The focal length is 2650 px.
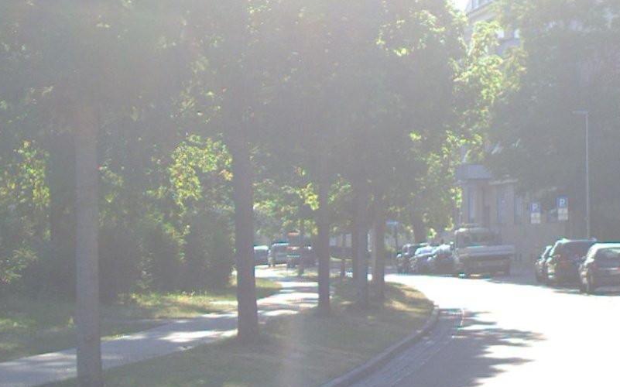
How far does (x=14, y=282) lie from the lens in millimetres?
46065

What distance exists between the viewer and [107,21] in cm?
2144

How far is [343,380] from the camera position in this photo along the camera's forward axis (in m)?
29.4

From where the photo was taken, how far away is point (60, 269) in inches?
2105
